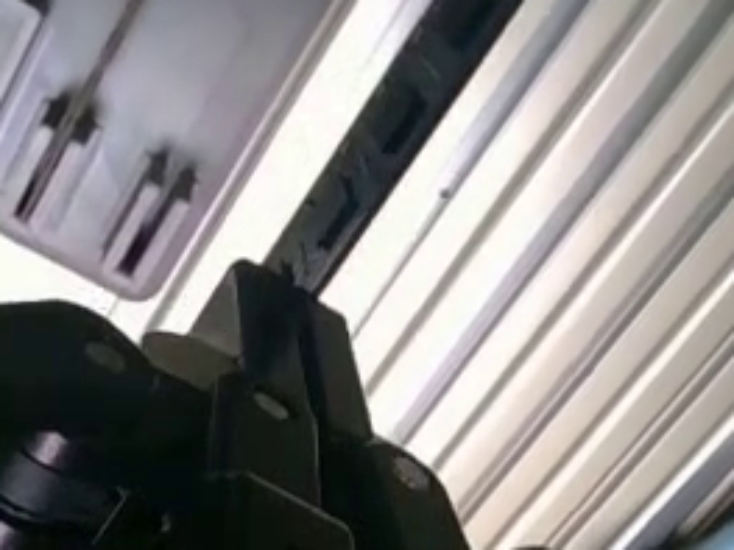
Operator: which one is more distant pixel (37, 18) or the ram located at (420, 82)
Robot: Pixel (37, 18).
Operator: Depth estimate for pixel (291, 191), please. [mm]
Robot: Roughly 364 millimeters.
Operator: what's the real distance pixel (484, 328) to the ram located at (420, 82)
[mm]
Robot: Roughly 247 millimeters.
Operator: distance camera pixel (470, 506)
[mm]
Robot: Roughly 418 millimeters.
Operator: How far away does pixel (484, 328) sit from the point where this was shot? [mm]
Robot: Roughly 390 millimeters.
Operator: Would you say pixel (132, 520) lies more than 300 millimeters from where the camera is? True or false?
Robot: False.
Operator: Pixel (132, 520) is how far from pixel (595, 233)? [mm]
Robot: Roughly 291 millimeters.
Operator: So how far away from us is pixel (595, 233) in this picture? [mm]
Robot: Roughly 379 millimeters.
